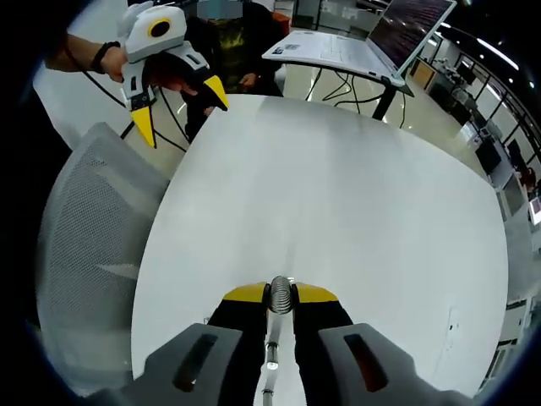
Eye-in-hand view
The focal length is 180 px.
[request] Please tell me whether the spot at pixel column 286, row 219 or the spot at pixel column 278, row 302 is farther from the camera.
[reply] The spot at pixel column 286, row 219.
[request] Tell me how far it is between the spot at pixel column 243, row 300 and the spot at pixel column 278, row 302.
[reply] 2.5 cm.
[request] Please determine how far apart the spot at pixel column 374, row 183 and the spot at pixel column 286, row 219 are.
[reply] 17.5 cm.
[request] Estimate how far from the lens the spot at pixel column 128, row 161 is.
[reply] 19.8 cm.
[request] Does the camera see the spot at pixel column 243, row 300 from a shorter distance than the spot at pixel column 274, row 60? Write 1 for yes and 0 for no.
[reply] 1
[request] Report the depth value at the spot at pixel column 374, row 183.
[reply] 28.5 cm.
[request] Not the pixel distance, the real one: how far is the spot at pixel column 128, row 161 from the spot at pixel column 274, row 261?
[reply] 26.8 cm.
